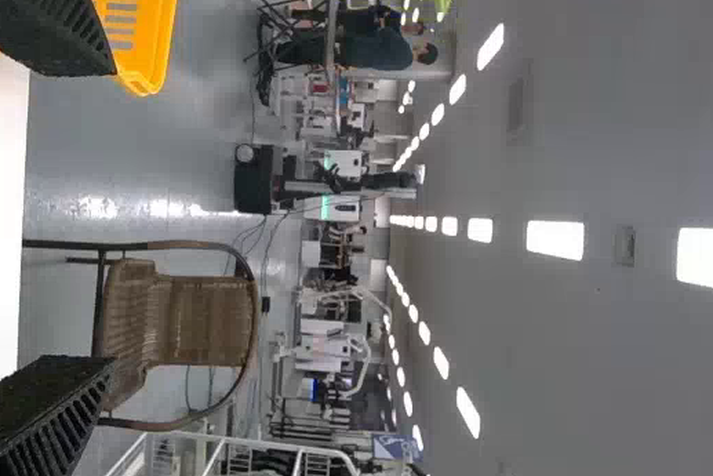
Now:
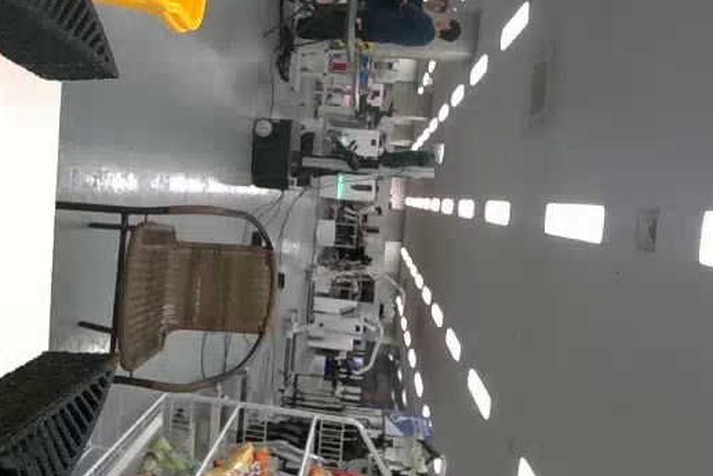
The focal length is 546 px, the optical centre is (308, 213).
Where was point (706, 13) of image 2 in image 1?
[672, 35]
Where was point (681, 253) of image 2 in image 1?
[660, 269]
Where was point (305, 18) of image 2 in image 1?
[284, 43]
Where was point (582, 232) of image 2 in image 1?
[563, 249]
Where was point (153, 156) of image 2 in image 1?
[133, 186]
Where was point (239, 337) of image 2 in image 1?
[222, 369]
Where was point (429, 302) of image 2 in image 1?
[416, 321]
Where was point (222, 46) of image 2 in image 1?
[201, 73]
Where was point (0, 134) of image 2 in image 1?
out of view
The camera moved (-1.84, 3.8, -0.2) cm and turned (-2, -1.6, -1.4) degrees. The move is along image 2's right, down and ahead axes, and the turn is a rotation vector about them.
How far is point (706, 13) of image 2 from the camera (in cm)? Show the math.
Match in image 1: (672, 35)
Lens distortion: small
With the camera's turn undone = (672, 35) rotated by (2, 1.6, 1.4) degrees = (704, 19)
Disparity in y = 19 - 13 = 6 px, too small to triangulate
Depth by eye: about 286.3 cm
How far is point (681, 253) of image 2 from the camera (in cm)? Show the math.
Match in image 1: (660, 269)
Lens distortion: small
With the camera's turn undone = (660, 269) rotated by (2, 1.6, 1.4) degrees = (680, 260)
Disparity in y = 260 - 253 = 7 px, too small to triangulate
Depth by eye: about 288.5 cm
